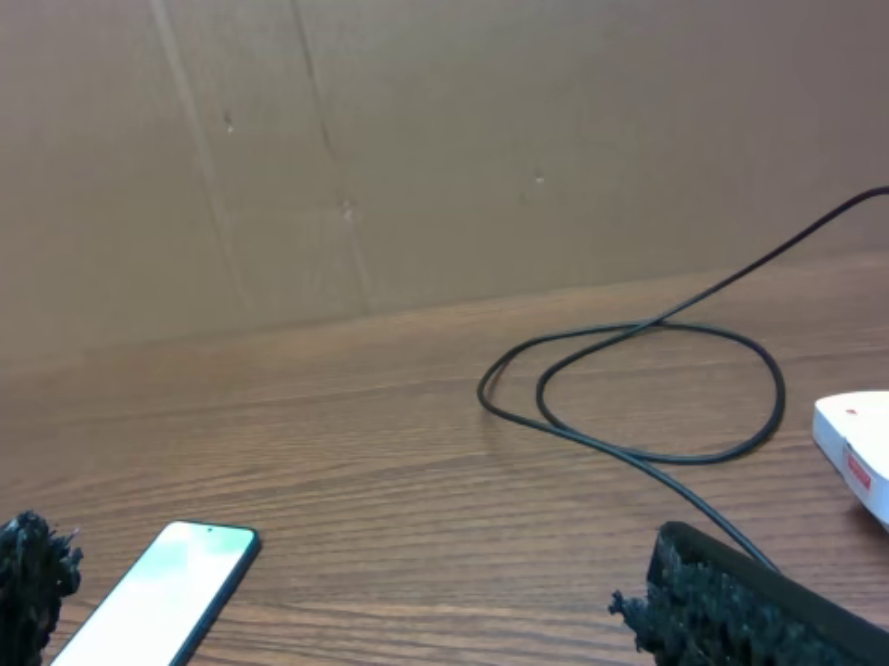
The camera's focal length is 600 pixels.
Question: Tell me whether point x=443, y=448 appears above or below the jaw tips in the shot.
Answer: above

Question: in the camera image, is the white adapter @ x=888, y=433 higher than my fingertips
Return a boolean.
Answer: true

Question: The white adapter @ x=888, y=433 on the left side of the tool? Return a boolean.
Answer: false

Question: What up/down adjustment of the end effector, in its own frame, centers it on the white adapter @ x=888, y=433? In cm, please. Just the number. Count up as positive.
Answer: -9.5

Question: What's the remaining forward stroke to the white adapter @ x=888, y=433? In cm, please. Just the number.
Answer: 17.4

